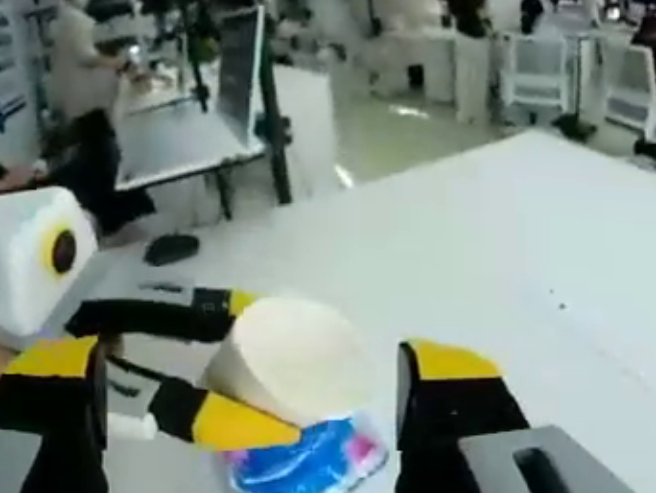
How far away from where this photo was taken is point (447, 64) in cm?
402.4

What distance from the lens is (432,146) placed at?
3.22m

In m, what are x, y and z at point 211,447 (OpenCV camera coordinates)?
(-0.047, 0.095, 0.166)

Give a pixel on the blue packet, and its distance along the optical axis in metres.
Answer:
(307, 467), 0.331 metres

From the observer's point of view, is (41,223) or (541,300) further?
(541,300)

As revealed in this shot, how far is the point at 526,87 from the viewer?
268.6cm

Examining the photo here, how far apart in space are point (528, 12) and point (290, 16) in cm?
337.8

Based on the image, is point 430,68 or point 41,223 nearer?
point 41,223

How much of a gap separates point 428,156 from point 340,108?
1.87 meters

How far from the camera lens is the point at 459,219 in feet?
2.37

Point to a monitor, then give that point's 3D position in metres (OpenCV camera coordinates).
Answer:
[250,89], at (-0.127, -0.264, 0.638)

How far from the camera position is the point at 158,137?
824 millimetres

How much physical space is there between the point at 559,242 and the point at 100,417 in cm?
70.1

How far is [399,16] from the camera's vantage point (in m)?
4.63

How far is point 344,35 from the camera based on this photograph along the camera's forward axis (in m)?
4.87

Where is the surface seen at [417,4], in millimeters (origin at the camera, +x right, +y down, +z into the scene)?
(1294, -2988, 4492)

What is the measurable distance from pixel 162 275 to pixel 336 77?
4741 mm

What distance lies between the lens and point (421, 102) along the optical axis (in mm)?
4469

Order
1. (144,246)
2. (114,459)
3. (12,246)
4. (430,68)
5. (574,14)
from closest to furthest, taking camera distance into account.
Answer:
(12,246) → (114,459) → (144,246) → (574,14) → (430,68)
